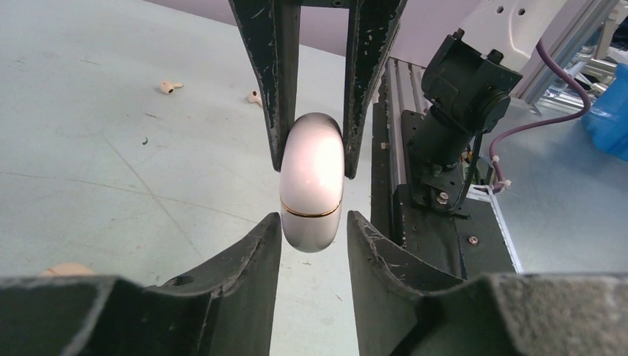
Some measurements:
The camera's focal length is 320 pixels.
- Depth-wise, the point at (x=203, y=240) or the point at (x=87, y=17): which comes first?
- The point at (x=203, y=240)
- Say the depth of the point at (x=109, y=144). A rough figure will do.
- 323 millimeters
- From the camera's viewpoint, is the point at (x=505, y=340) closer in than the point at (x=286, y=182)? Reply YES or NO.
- YES
